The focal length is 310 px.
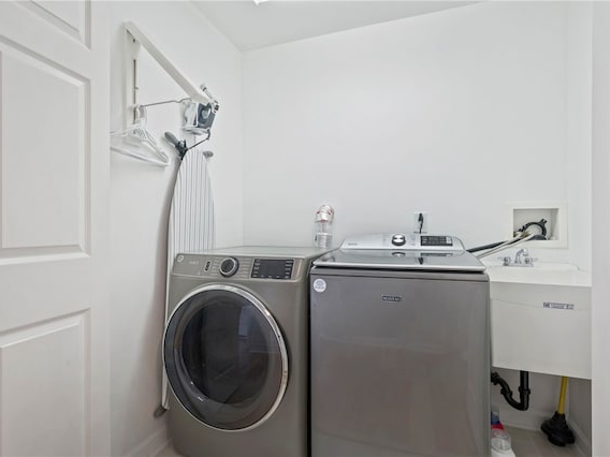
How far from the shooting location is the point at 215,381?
1.41 m

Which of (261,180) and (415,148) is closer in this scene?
(415,148)

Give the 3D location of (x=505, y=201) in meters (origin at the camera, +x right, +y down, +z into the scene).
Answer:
(1.17, -0.16, 1.78)

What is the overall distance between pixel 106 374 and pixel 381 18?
2411 millimetres

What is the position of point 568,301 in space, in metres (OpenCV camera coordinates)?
(1.06, 0.30, 1.22)

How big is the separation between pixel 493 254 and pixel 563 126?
80 cm

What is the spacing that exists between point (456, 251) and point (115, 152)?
5.57ft

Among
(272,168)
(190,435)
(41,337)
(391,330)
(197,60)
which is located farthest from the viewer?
(272,168)

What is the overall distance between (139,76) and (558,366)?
2.22 meters

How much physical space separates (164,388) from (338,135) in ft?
5.89

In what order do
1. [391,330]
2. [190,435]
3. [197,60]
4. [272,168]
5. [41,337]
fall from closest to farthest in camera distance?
[41,337]
[391,330]
[190,435]
[197,60]
[272,168]

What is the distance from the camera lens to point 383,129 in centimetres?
202

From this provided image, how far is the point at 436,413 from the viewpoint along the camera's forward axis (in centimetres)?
113

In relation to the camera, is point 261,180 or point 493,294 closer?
point 493,294

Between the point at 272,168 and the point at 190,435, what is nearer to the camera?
the point at 190,435

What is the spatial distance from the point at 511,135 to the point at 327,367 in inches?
64.9

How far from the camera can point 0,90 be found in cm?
85

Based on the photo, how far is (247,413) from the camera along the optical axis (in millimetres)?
1321

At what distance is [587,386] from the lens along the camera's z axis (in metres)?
1.45

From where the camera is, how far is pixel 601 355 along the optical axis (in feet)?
2.39

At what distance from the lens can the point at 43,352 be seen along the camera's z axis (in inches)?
37.9

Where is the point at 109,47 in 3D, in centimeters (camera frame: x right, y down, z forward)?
(-76, -70, 122)

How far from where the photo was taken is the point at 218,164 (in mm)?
2083
